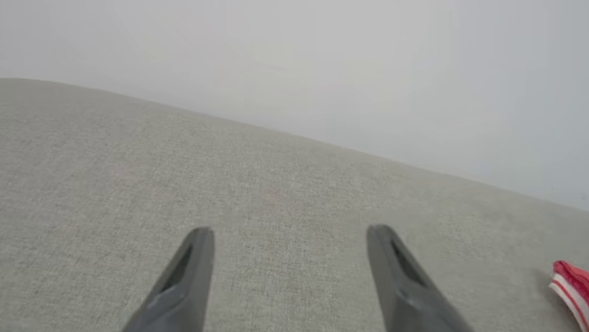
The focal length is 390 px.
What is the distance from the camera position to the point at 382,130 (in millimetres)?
600

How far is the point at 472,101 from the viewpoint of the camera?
22.86 inches

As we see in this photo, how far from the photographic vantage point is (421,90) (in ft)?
1.87

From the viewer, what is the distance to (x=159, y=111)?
0.39 m

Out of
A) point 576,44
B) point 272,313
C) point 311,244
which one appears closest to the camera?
point 272,313

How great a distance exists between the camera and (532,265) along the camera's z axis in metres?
0.29

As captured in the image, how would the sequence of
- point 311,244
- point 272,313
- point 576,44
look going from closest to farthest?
1. point 272,313
2. point 311,244
3. point 576,44

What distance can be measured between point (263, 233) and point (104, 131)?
18.2cm

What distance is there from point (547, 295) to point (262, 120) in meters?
0.42

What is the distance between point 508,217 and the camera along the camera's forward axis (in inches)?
13.47

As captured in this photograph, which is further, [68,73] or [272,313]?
[68,73]

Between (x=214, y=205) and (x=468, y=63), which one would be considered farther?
(x=468, y=63)

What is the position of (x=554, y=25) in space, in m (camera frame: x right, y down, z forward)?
(0.357, -0.194, 0.523)

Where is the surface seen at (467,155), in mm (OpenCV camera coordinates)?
(283, -19, 628)

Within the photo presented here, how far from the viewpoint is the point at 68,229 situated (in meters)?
0.23

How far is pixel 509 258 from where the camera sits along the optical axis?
29.2 cm

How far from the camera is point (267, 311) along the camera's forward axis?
0.690ft

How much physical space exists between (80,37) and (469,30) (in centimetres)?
53.1

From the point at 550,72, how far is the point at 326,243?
1.633ft

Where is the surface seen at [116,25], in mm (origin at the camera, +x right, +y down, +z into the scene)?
(-238, -189, 511)

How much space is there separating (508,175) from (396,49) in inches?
12.06

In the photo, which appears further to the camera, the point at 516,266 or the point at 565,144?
the point at 565,144

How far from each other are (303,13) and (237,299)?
1.348 ft
